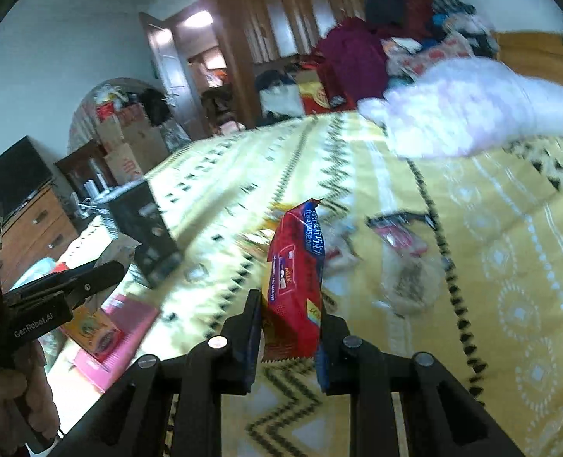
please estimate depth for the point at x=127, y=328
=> 0.302 metres
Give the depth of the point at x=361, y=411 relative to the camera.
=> 0.046 metres
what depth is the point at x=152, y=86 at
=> 1.974 metres
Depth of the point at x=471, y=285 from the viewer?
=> 0.231 metres
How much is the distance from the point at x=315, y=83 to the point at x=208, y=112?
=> 2.672 metres
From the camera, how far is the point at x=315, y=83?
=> 1.355 metres
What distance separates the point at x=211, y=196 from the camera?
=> 0.629 metres
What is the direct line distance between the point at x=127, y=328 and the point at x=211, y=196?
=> 0.415 metres
